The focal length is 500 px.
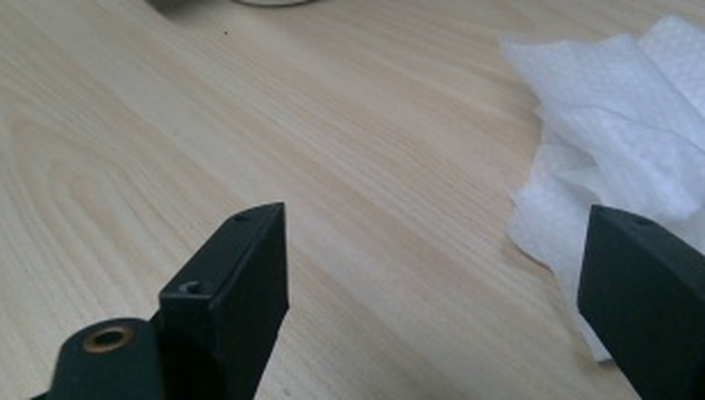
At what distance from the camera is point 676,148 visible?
11.5 centimetres

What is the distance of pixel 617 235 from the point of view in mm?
81

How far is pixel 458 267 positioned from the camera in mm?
144

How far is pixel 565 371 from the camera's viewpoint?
0.122 m

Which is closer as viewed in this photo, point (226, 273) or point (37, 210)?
point (226, 273)

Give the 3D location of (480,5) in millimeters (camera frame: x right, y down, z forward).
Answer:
(56, -84, 211)

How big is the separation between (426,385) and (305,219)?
65 millimetres

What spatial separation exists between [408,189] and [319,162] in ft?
0.113

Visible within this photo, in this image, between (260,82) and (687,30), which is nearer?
(687,30)

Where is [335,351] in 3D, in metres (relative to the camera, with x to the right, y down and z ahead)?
(-0.005, 0.042, 0.137)

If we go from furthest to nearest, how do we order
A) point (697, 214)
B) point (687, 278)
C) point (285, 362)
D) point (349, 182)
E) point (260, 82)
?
point (260, 82)
point (349, 182)
point (285, 362)
point (697, 214)
point (687, 278)

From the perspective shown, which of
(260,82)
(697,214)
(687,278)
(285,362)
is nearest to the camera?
(687,278)

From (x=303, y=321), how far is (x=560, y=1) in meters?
0.168

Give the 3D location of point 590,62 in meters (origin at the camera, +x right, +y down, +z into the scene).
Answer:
(0.075, -0.043, 0.150)

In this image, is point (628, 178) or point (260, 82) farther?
point (260, 82)

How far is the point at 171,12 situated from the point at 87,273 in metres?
0.142

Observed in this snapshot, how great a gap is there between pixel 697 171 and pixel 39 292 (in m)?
0.194

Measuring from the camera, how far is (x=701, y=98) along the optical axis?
0.474 ft

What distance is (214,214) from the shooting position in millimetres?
172

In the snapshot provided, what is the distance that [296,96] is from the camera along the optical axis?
19.8 cm

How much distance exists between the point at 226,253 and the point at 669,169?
0.104 m

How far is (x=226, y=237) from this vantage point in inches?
3.34

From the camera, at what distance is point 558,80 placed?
147 millimetres
